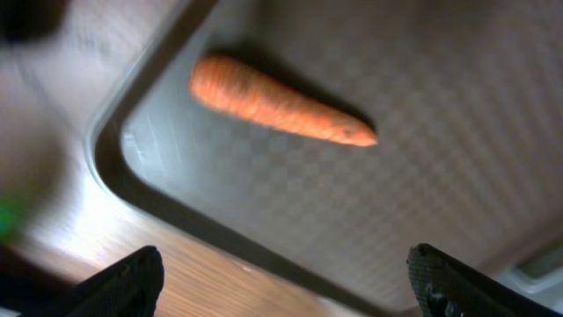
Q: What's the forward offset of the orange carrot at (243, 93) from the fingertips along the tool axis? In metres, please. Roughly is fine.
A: approx. 0.08 m
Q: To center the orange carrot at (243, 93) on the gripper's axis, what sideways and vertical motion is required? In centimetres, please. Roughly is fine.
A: left: 2 cm, up: 4 cm
